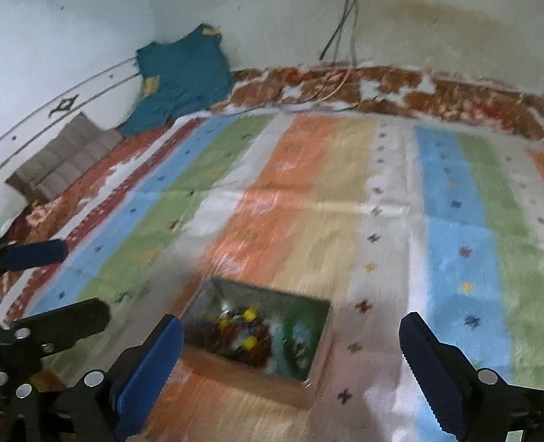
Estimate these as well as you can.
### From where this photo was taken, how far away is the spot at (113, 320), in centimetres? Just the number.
34.0

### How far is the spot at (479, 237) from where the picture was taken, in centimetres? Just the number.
35.8

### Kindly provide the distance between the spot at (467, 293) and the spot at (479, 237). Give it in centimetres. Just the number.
11.4

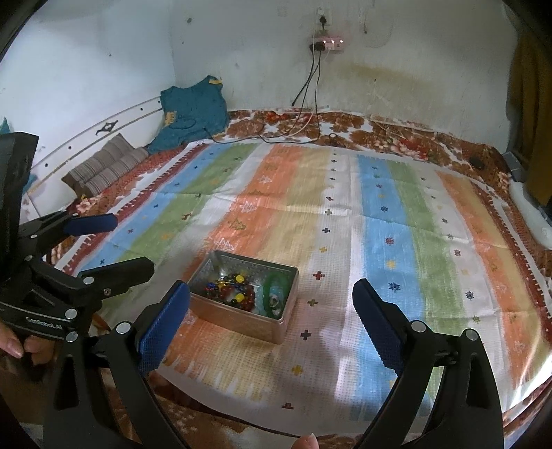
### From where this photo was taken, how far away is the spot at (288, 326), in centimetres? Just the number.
28.4

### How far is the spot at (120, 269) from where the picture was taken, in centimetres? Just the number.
10.1

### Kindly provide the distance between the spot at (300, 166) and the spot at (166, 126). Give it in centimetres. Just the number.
76.7

